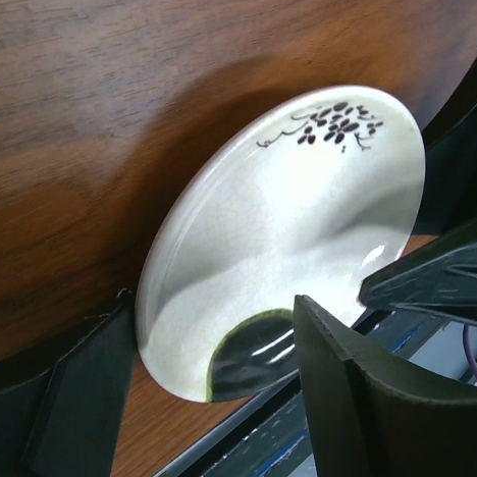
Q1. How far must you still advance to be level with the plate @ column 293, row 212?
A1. 4.2 centimetres.

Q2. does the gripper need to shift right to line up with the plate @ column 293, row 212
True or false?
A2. True.

